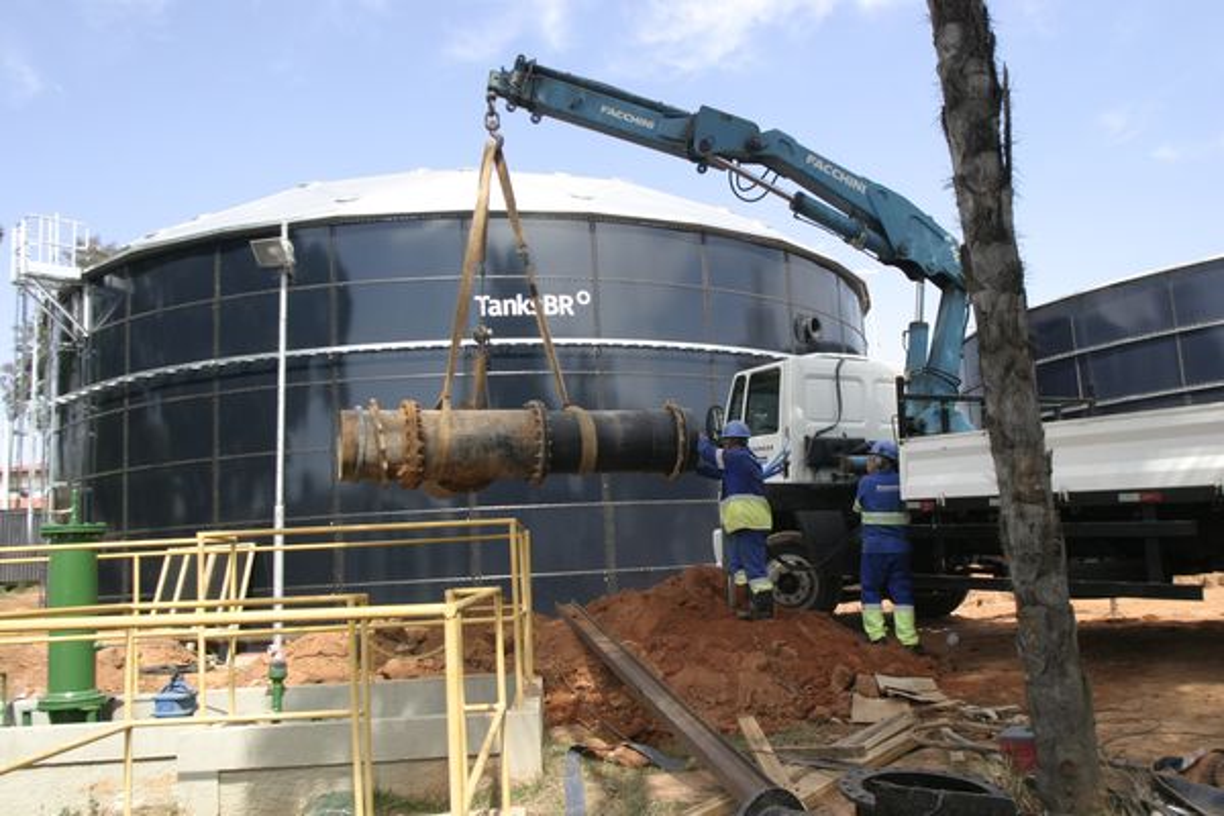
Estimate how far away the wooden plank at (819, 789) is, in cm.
587.1
